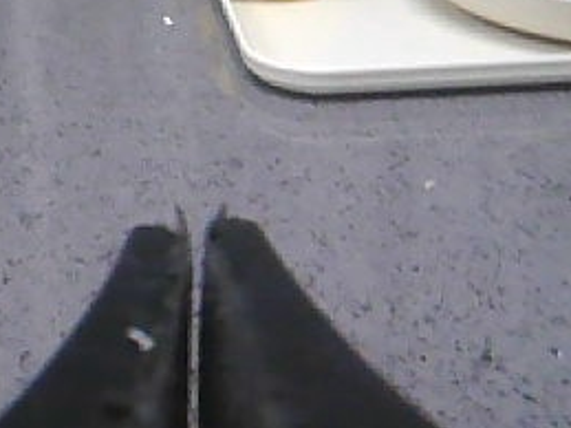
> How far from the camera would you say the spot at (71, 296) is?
30.4 centimeters
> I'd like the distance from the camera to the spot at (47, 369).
9.0 centimeters
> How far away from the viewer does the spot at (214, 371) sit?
10.6 centimeters
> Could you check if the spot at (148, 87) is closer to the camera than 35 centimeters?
no
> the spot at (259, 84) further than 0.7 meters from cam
no
